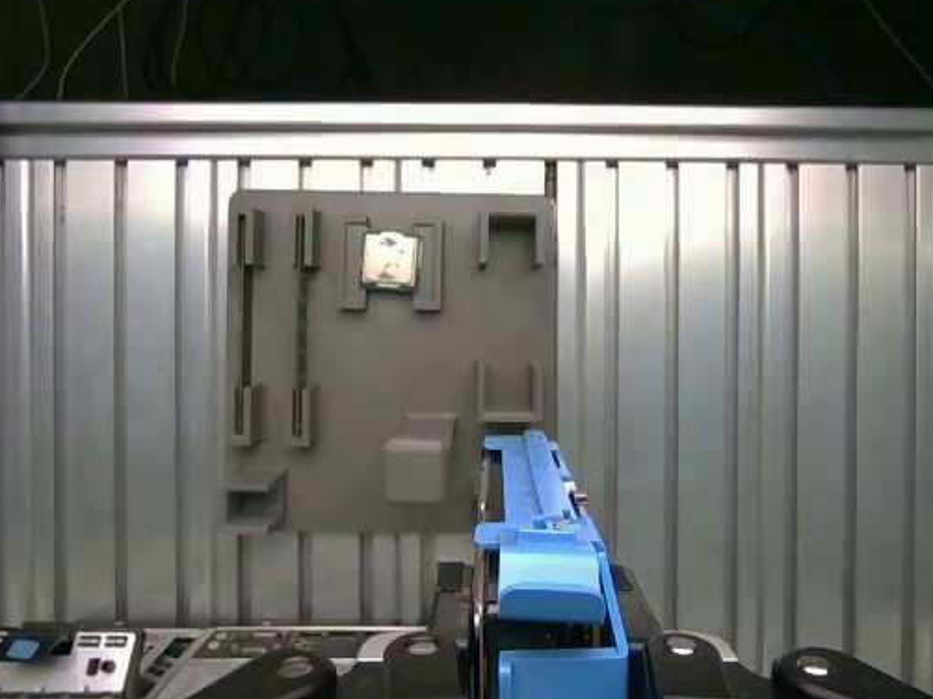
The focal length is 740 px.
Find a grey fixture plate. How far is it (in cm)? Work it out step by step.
Pixel: (389, 357)
Endpoints: (386, 532), (391, 193)
Apparent span = sqrt((391 - 386)**2 + (532 - 193)**2) = 339 px
Real span ~ 21.6 cm
Distance from the camera = focal length * real span / apparent span = 740 * 21.6 / 339 = 47.2 cm
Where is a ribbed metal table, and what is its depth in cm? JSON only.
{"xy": [800, 376], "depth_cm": 48.3}
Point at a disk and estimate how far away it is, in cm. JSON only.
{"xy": [528, 497], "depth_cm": 16.8}
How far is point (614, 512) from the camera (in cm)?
48.1
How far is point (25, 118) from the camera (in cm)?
46.9
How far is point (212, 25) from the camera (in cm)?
129.8
